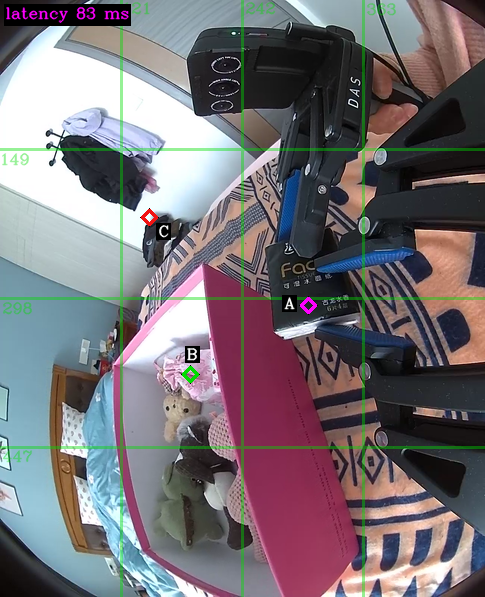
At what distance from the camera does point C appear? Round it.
59 inches
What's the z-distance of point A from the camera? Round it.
5 inches
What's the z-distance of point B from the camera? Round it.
10 inches
